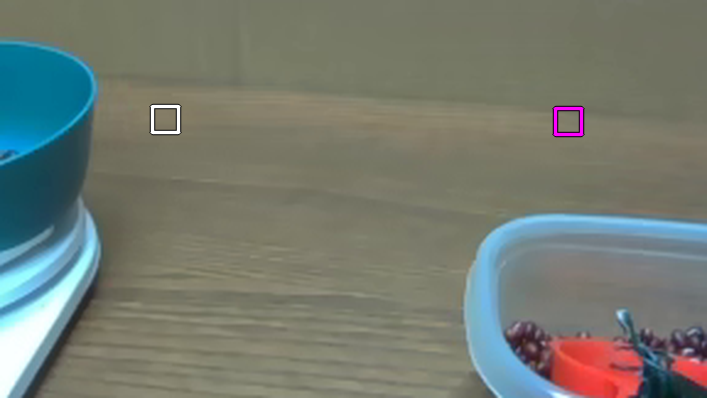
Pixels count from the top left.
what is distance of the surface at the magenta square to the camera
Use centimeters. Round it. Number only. 61
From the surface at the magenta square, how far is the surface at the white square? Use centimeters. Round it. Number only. 30
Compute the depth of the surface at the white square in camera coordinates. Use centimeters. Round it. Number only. 59
